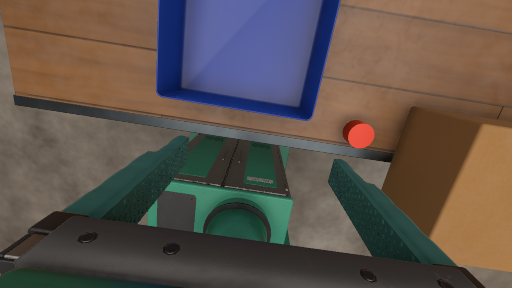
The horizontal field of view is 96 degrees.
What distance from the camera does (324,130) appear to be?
21.21 inches

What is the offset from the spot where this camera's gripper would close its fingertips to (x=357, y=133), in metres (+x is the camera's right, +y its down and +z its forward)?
(0.216, -0.037, 0.292)

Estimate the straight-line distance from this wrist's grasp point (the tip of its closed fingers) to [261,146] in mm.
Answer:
825

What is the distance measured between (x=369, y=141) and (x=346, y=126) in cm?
5.8

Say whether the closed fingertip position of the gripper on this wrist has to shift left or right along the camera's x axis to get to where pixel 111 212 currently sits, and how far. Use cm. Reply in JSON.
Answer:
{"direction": "left", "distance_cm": 6.5}

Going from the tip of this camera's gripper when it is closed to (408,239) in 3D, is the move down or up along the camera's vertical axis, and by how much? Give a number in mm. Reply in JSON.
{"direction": "down", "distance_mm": 30}

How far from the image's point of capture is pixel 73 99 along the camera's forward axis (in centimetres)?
53.3

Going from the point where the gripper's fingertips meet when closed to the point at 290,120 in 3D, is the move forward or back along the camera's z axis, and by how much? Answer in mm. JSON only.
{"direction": "forward", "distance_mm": 326}

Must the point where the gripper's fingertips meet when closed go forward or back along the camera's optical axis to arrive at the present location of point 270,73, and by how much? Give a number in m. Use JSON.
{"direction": "forward", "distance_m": 0.291}

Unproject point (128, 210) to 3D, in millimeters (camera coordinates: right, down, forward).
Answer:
(-62, 32, 112)

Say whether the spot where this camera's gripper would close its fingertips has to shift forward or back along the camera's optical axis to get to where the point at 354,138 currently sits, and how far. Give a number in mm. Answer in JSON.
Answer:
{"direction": "forward", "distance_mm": 296}

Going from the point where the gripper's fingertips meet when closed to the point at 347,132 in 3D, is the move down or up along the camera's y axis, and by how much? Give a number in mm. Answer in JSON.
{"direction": "up", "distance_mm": 40}

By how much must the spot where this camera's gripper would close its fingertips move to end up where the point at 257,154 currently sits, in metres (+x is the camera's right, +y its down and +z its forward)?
(0.002, 0.028, 0.718)

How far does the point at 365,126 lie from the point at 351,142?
44mm

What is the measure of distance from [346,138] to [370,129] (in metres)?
0.052

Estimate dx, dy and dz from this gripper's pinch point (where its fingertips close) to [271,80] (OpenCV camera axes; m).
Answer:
(0.030, -0.153, 0.296)

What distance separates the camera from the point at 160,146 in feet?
4.649

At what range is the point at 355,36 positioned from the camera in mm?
476

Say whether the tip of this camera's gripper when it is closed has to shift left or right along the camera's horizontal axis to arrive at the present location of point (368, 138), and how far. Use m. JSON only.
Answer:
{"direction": "right", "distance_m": 0.241}

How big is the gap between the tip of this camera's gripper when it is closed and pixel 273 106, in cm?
30.8
